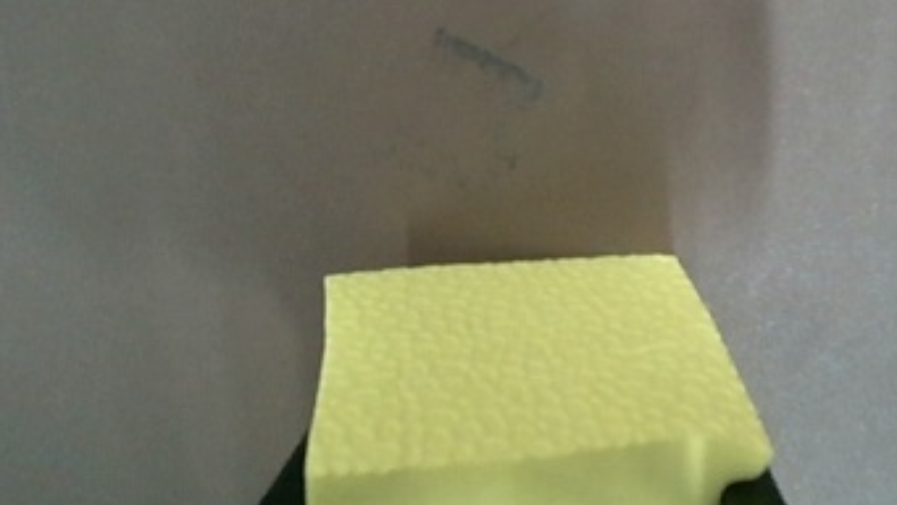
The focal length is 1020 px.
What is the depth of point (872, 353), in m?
0.186
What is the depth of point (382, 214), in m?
0.178
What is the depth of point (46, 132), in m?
0.174
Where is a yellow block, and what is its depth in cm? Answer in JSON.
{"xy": [532, 430], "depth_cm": 12.5}
